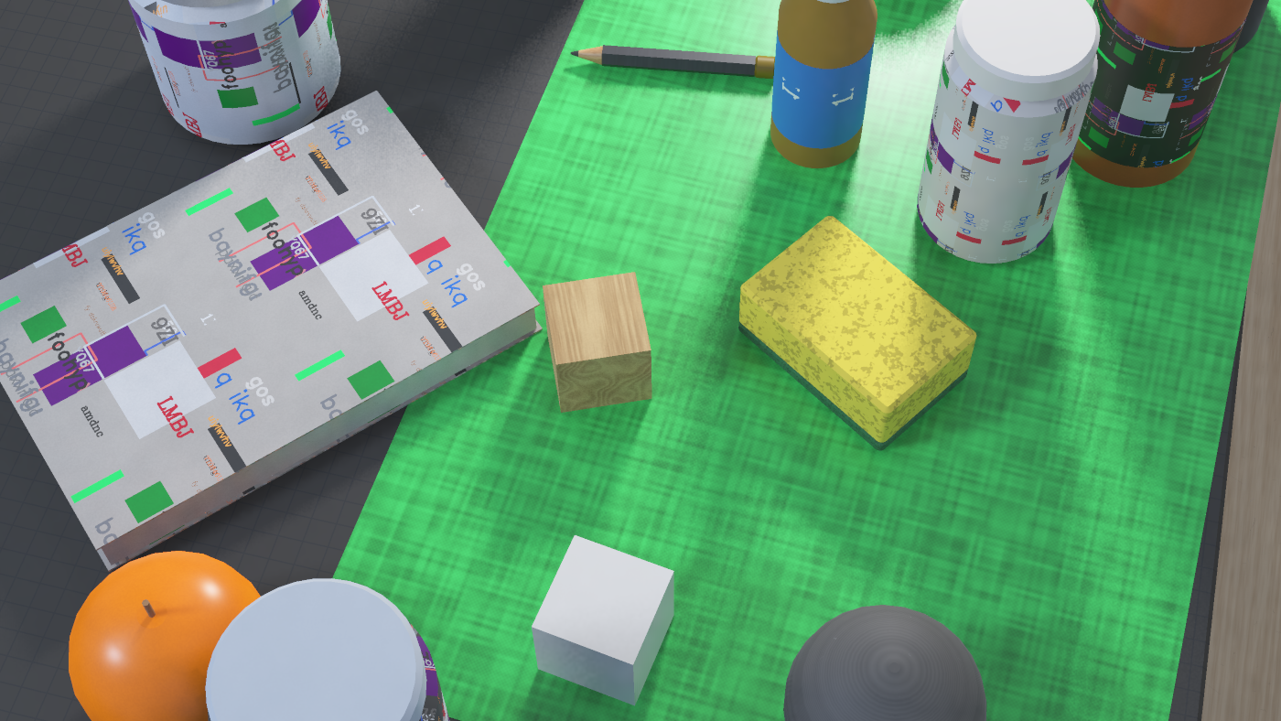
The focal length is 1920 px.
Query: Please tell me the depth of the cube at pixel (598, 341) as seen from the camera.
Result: 78.8 centimetres
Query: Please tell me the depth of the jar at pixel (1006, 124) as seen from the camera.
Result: 76.4 centimetres
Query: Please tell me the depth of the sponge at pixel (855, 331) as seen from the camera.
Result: 79.4 centimetres
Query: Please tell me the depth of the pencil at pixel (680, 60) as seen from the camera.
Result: 90.4 centimetres
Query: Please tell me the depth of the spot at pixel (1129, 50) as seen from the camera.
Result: 80.4 centimetres
